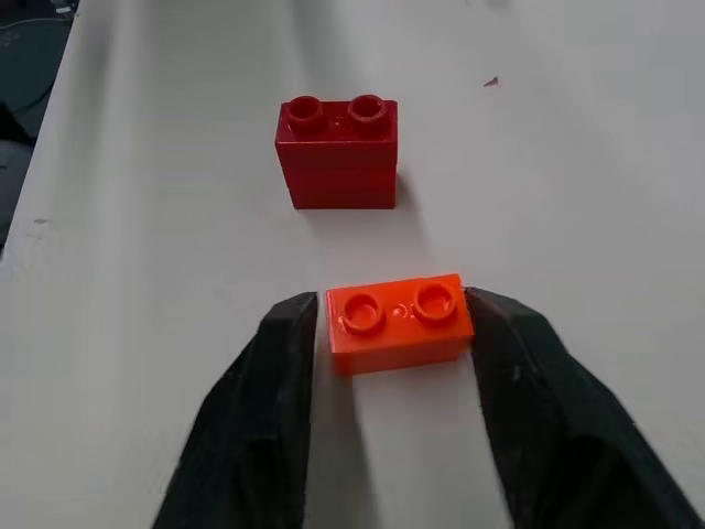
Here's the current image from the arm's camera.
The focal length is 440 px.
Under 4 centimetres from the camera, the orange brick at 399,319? No
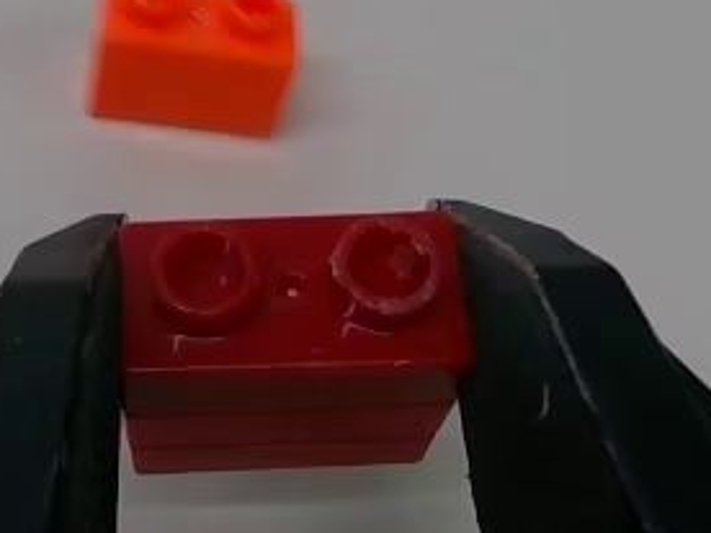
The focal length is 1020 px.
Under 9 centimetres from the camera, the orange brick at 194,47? No
